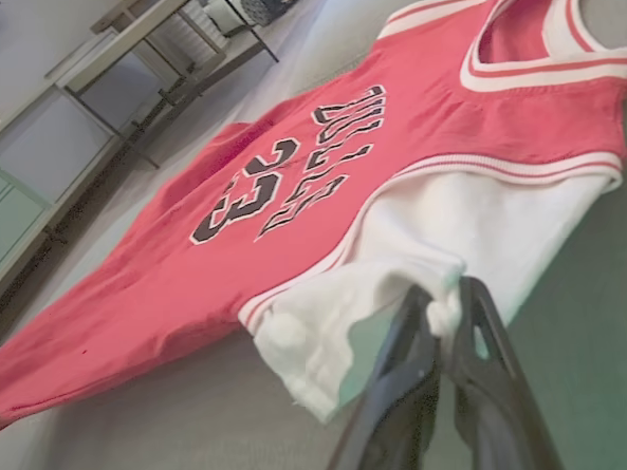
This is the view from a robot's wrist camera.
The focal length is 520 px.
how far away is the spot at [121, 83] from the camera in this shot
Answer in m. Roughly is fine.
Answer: Approximately 2.84 m.
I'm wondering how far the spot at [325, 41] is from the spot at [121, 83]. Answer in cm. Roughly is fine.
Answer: I'd say 236 cm.
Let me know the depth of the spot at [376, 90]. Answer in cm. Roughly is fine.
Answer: Close to 37 cm.
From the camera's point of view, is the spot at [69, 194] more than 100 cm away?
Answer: yes
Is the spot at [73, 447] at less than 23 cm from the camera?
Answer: no
